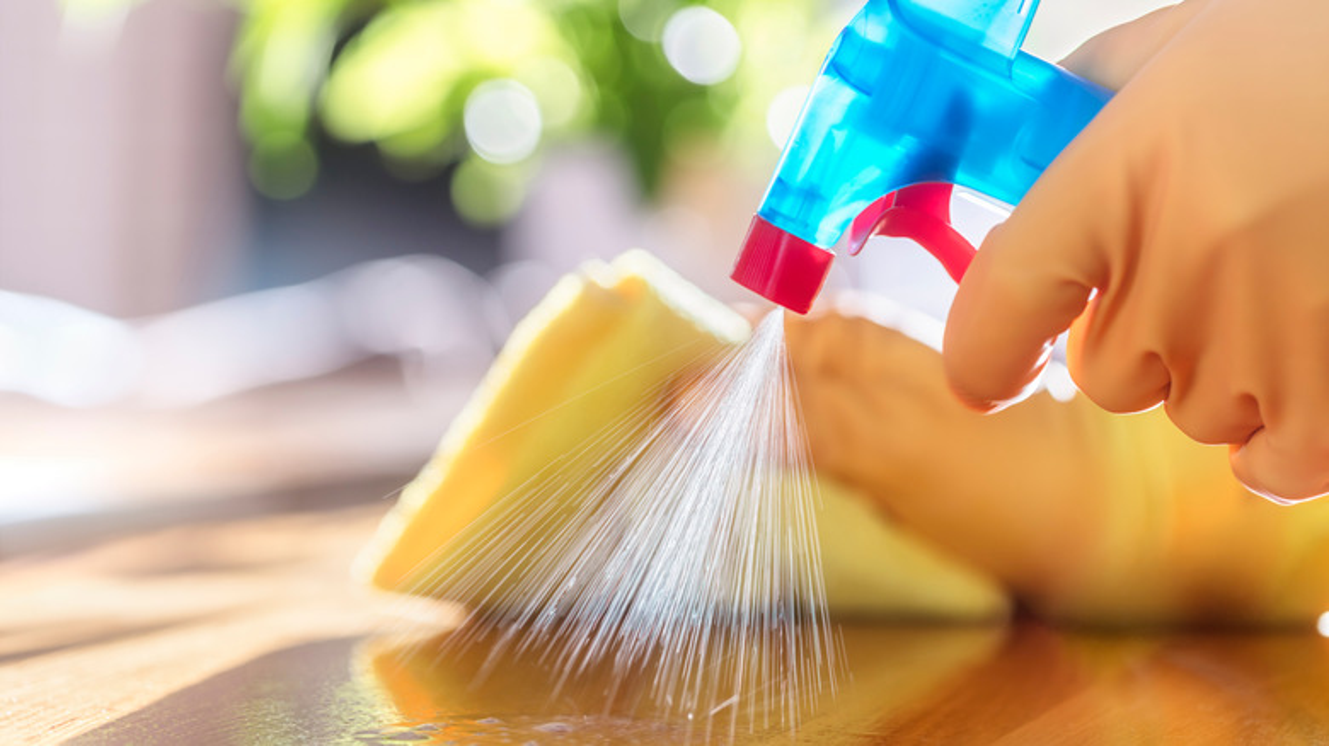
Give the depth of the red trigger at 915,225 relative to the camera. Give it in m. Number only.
0.41
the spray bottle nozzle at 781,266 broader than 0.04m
No
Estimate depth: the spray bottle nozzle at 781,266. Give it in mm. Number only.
411
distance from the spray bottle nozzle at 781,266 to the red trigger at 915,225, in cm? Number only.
3
